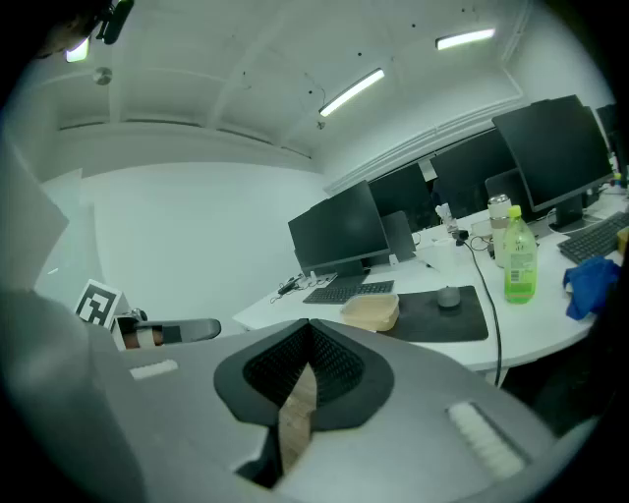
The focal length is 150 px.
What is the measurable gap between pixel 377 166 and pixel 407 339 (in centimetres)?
320.8

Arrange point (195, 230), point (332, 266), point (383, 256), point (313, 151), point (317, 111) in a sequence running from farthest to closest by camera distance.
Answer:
point (313, 151) > point (317, 111) > point (195, 230) > point (332, 266) > point (383, 256)

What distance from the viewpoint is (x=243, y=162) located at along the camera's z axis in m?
2.07

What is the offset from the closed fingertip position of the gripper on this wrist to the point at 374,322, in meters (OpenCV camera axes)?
(0.157, 0.131, 0.224)

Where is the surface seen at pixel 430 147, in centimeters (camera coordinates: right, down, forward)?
(210.8, -181.3, 196.1)

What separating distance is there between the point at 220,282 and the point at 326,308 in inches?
53.17

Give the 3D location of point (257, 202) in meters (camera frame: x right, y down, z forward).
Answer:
(-0.817, -0.664, 2.047)

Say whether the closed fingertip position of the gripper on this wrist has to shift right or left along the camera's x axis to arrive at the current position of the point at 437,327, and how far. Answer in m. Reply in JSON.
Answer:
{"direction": "right", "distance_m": 0.282}

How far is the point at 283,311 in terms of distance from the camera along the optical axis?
2.270 feet

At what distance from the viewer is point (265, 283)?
1779 mm

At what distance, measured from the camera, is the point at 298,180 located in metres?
2.86

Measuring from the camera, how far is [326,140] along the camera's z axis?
10.311 ft

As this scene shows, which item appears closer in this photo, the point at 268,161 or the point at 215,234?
the point at 215,234

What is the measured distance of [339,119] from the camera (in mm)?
2577

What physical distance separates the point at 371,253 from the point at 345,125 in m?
3.52

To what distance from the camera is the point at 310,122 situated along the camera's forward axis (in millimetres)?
2505

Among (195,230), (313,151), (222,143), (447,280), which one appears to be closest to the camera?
(447,280)

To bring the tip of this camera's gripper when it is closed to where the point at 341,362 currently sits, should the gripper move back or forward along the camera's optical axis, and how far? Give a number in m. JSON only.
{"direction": "back", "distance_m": 0.035}

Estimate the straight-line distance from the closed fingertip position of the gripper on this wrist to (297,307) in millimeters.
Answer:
635

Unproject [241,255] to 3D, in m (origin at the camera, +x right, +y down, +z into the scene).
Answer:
(-0.866, 0.091, 1.669)

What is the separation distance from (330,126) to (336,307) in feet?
12.04

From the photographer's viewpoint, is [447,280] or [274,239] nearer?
[447,280]

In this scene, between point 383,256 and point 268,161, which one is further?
point 268,161

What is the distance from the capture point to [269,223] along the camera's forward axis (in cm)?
208.7

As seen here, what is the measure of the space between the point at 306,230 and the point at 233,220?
52.23 inches

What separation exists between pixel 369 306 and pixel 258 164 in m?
2.70

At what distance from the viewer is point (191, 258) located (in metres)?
1.26
